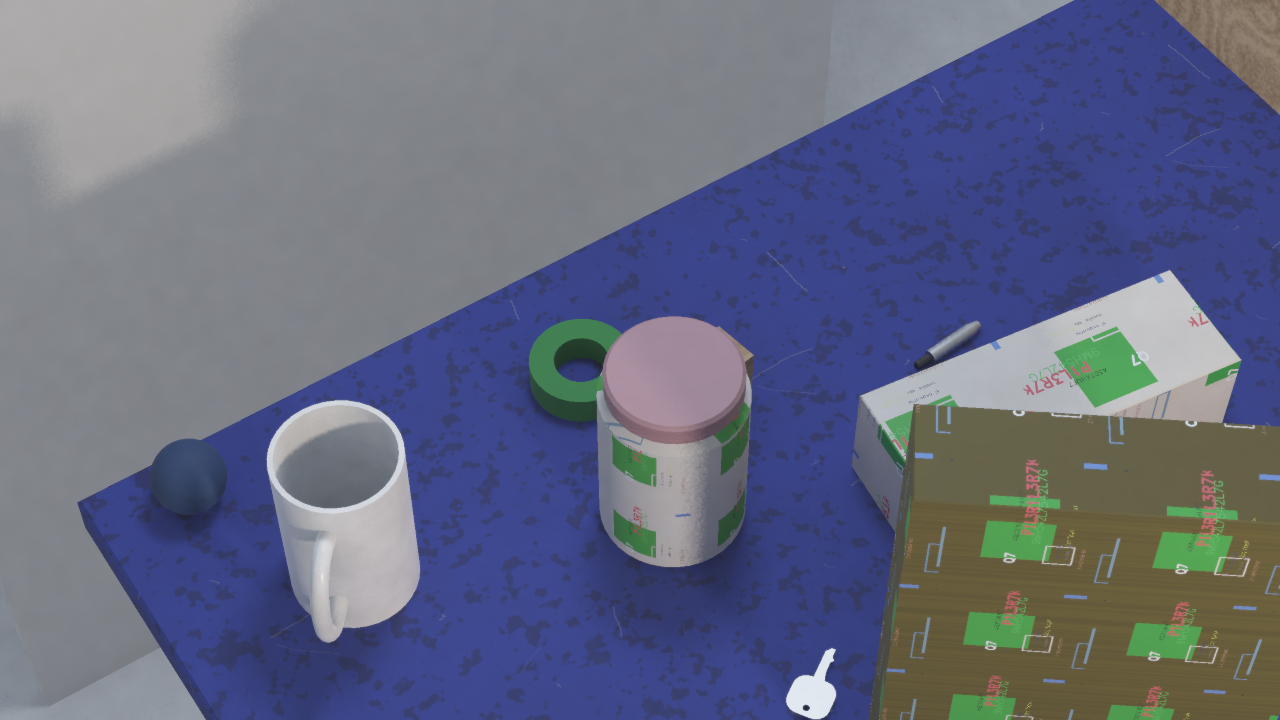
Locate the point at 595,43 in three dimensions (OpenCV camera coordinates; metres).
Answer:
(-0.035, -0.246, 1.964)

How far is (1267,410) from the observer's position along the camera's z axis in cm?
147.3

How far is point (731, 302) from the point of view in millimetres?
1522

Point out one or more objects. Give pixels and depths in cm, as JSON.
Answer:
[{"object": "jar", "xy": [673, 441], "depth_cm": 131.1}, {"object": "key", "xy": [813, 693], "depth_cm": 135.6}]

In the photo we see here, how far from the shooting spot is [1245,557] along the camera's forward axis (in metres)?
1.099

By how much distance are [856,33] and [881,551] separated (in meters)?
1.315

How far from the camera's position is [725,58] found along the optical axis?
2076 millimetres

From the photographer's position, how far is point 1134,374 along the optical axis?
55.22 inches

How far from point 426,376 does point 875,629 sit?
1.009ft

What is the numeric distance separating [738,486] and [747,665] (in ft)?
0.318

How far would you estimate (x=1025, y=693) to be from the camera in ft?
3.957

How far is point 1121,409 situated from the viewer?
4.556ft

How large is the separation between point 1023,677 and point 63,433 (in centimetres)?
96.0

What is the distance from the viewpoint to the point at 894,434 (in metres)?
1.378

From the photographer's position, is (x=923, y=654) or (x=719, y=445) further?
(x=719, y=445)

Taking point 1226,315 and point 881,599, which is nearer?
point 881,599

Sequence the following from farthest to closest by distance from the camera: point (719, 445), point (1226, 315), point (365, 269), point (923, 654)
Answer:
point (365, 269), point (1226, 315), point (719, 445), point (923, 654)

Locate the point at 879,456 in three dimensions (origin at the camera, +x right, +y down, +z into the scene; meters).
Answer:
(0.132, 0.053, 1.401)
